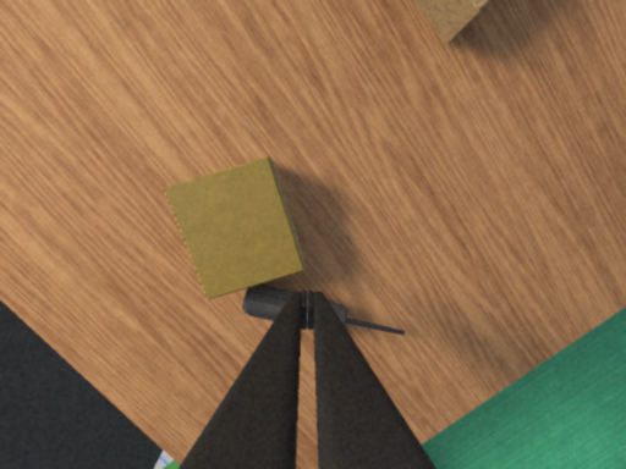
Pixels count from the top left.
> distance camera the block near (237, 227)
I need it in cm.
The depth is 15.1 centimeters.
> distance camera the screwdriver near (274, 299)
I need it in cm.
The depth is 17.5 centimeters.
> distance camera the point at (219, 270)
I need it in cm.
The depth is 15.4 centimeters.
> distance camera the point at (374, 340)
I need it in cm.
The depth is 20.6 centimeters.
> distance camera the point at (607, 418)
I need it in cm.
The depth is 41.9 centimeters.
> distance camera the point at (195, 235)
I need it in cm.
The depth is 15.0 centimeters.
